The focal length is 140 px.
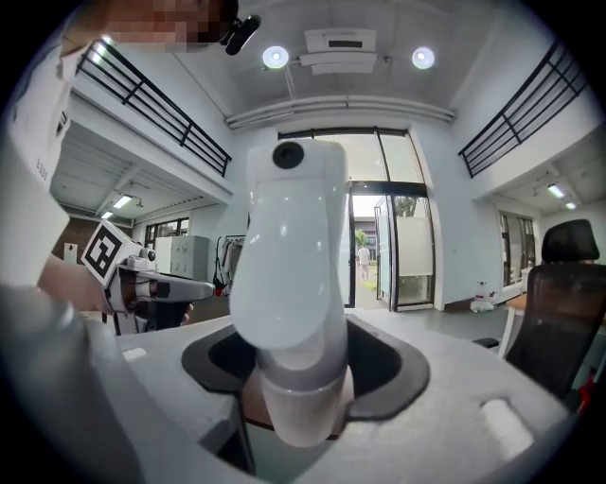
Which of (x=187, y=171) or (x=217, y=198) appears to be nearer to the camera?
(x=187, y=171)

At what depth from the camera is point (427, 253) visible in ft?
7.940

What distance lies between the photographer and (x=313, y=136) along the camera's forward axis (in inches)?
119.85

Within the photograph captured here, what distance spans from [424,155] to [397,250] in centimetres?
222.6

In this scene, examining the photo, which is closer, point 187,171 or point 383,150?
point 187,171

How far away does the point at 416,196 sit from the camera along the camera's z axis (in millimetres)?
2533

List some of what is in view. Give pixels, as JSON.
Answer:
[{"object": "grey collar", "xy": [298, 388]}]

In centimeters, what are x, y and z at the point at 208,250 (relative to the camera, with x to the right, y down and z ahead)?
(-219.5, 14.0, 286.9)

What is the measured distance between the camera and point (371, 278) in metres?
2.937

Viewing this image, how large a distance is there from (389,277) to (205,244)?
12.898 ft

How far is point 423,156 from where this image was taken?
2333mm

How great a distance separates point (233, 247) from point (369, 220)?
9.011 feet

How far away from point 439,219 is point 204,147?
488.6 cm

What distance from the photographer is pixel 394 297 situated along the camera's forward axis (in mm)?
2426

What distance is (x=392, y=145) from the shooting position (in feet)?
9.065

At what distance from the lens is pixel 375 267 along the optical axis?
9.739 feet

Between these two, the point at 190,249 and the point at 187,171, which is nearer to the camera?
the point at 187,171

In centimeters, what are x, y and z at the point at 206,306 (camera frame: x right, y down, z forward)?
(-65.9, 41.1, 79.7)
